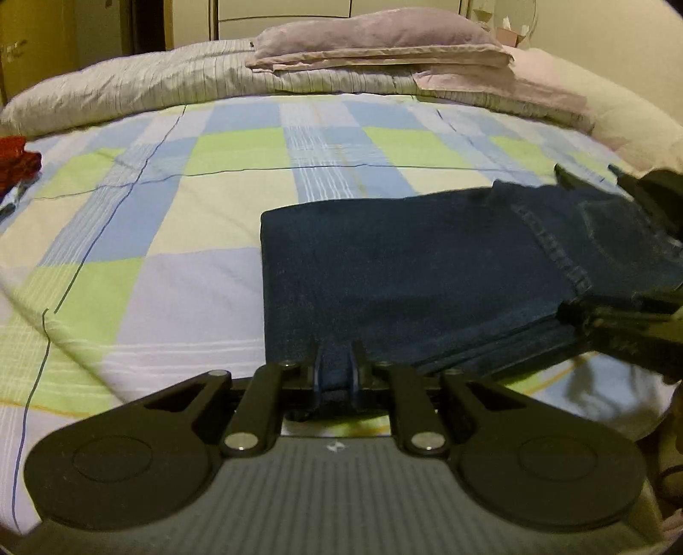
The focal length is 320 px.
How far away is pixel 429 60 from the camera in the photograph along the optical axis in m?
0.66

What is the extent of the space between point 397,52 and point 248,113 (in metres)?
0.42

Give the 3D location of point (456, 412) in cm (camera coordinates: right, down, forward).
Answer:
(3.4, 3.4, 8.3)

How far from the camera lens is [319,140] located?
46.1 cm

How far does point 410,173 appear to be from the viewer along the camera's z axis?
1.292 ft

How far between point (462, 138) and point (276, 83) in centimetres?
44.4

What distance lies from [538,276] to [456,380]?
188 millimetres

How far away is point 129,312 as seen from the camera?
21.0cm

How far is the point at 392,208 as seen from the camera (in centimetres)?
27.5

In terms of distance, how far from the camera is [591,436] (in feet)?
0.18

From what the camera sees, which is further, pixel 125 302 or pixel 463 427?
pixel 125 302

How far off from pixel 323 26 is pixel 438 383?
90.4 cm

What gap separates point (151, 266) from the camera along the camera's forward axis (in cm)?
24.7

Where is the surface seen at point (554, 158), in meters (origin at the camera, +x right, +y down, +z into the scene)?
(0.472, -0.296, 0.542)

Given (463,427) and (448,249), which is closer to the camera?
(463,427)

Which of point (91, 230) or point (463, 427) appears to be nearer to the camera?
point (463, 427)

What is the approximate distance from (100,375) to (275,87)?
722 millimetres

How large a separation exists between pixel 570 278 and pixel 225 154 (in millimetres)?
451

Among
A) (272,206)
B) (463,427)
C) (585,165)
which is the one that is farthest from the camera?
(585,165)

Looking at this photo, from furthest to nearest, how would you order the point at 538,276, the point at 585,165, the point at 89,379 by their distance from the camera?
the point at 585,165 > the point at 538,276 > the point at 89,379

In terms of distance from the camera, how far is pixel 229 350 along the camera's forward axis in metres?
0.19

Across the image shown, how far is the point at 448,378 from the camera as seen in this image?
9.6cm

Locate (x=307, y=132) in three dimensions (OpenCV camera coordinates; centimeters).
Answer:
(-4.9, -26.8, 48.6)
